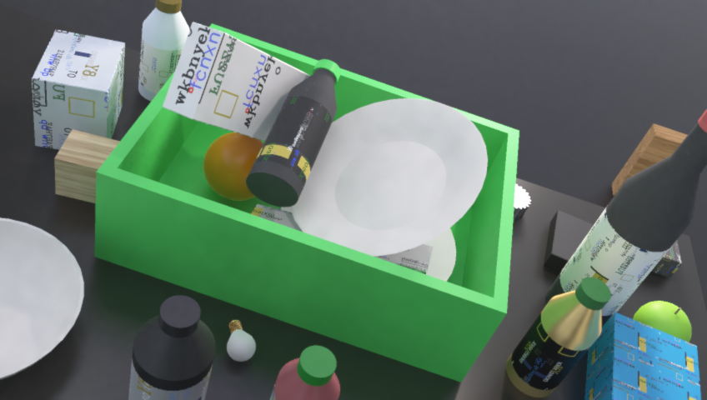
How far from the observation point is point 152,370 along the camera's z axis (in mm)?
552

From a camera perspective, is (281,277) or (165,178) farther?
(165,178)

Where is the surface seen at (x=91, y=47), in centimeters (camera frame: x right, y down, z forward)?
(-30.1, -17.5, 83.1)

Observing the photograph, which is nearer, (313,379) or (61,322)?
(313,379)

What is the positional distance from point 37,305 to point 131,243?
0.102 metres

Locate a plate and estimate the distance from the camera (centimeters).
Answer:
(393, 177), 77.6 centimeters

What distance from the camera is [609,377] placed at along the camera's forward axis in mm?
732

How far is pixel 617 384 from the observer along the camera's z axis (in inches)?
28.31

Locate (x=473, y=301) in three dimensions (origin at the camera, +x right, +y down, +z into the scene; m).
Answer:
(0.112, 0.094, 0.671)

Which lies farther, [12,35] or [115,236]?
[12,35]

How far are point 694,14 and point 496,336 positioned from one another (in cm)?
387.7

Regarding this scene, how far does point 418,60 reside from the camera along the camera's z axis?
2.938 m

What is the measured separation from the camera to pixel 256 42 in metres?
0.884

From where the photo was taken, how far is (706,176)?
2.874 metres

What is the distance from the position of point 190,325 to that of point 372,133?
35.6 cm

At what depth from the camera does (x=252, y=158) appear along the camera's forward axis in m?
0.800

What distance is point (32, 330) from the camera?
2.175ft

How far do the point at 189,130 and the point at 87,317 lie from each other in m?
0.293
